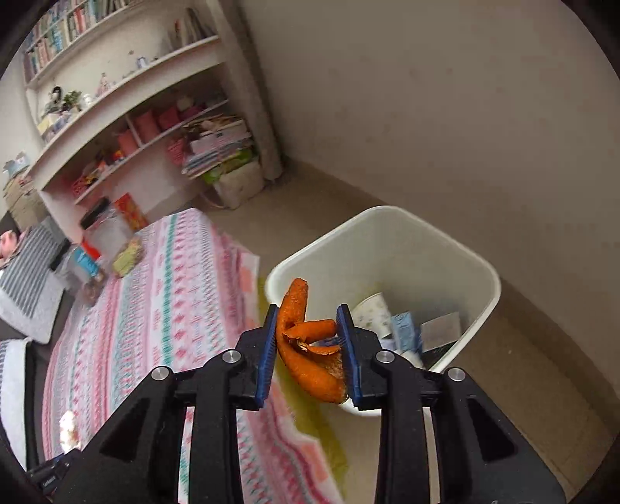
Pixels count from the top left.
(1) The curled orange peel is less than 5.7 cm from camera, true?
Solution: no
